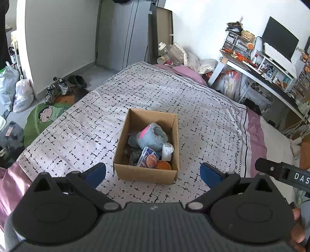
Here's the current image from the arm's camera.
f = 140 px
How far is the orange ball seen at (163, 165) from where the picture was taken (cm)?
37.9
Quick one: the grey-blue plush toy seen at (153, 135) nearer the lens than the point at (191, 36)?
Yep
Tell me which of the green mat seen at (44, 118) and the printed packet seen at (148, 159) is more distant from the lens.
green mat
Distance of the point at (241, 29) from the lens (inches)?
30.0
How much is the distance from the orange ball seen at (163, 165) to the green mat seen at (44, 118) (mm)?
1130
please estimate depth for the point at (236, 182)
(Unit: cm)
7.7
